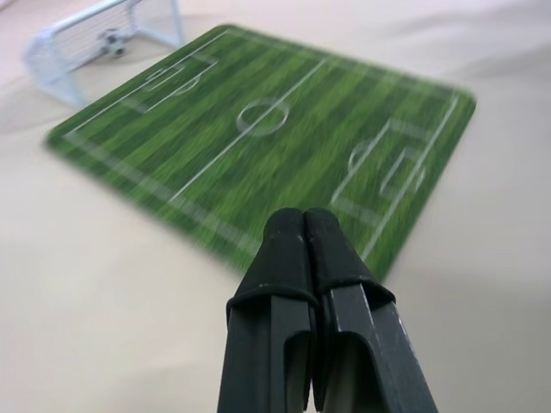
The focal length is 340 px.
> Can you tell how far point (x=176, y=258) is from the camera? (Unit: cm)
approx. 17.3cm
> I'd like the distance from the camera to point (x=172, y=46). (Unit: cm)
approx. 32.4cm
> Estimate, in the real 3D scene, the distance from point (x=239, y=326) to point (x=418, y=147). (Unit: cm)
approx. 18.4cm
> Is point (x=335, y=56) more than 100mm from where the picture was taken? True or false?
true
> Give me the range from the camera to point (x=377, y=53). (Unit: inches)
approx. 11.3in
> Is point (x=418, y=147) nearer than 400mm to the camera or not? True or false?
true
